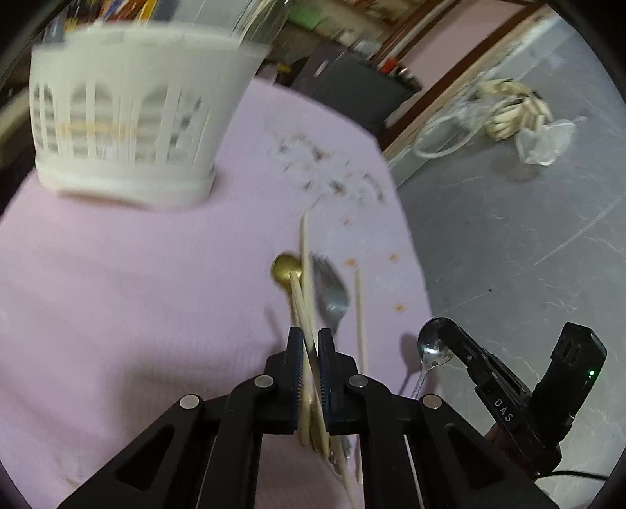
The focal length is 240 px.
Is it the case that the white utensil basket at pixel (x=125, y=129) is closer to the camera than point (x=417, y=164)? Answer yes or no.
yes
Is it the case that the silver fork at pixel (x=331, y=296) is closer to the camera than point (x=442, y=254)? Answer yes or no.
yes
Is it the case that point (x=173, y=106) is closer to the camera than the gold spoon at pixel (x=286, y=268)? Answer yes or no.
yes
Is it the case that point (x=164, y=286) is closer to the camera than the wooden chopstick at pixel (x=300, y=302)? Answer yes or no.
yes
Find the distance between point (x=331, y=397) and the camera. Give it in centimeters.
7.1 cm
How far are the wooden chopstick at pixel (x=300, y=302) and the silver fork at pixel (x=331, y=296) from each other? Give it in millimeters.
27 mm
